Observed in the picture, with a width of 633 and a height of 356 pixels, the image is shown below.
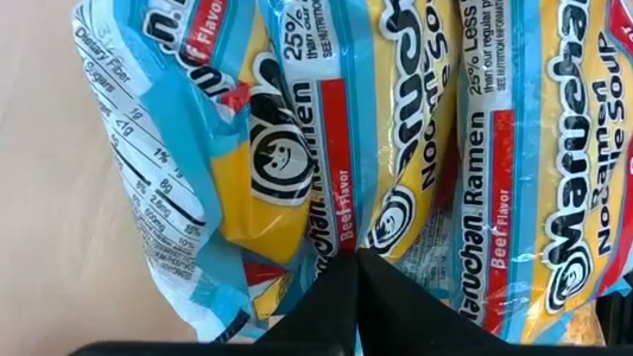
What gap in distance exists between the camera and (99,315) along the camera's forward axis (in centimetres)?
17.5

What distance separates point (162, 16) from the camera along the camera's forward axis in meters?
0.08

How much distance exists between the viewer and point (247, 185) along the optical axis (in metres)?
0.08

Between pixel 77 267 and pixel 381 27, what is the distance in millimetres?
170

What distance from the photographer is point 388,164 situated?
9.7cm

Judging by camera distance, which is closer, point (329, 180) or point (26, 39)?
point (329, 180)

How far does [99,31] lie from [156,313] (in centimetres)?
14.7

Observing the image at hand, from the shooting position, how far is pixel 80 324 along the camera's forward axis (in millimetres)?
172

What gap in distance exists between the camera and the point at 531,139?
106 mm

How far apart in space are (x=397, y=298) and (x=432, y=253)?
63 millimetres

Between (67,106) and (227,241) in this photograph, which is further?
(67,106)

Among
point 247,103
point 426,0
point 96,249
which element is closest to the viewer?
point 247,103

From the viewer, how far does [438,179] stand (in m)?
0.12

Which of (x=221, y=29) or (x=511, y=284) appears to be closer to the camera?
(x=221, y=29)

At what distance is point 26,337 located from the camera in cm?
16.5

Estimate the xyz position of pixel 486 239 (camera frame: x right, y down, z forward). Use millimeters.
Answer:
(50, 18, 113)

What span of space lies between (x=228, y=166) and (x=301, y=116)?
2.0cm

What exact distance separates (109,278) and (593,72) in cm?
20.6

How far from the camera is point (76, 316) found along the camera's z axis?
0.17 m

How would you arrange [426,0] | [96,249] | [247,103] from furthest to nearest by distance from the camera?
1. [96,249]
2. [426,0]
3. [247,103]

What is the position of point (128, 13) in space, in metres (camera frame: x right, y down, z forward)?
(-0.036, -0.031, 0.074)

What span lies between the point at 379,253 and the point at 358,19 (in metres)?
0.06

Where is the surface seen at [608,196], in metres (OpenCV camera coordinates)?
(0.093, 0.006, 0.120)
